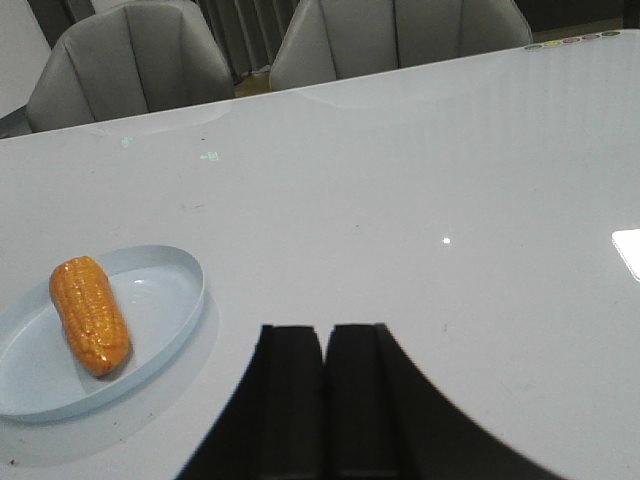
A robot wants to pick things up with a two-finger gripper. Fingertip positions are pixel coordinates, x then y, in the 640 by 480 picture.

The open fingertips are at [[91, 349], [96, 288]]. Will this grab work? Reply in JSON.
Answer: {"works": false, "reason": "too_narrow"}

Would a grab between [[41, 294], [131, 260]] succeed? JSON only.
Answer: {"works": false, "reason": "slips"}

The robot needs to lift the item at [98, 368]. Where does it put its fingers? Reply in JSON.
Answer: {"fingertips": [[57, 344], [135, 305]]}

